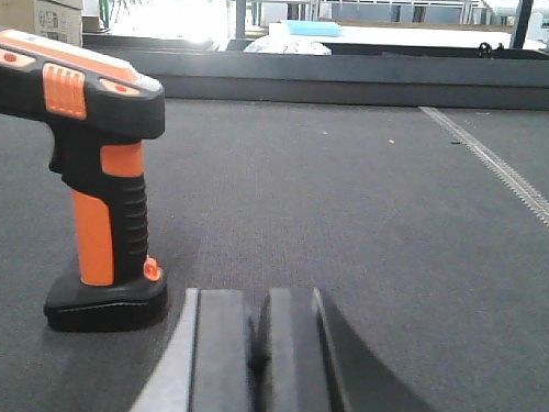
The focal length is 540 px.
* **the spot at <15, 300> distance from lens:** 38.2 cm
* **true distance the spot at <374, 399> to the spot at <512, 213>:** 51.6 cm
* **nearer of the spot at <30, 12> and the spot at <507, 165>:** The spot at <507, 165>
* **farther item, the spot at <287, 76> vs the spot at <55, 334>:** The spot at <287, 76>
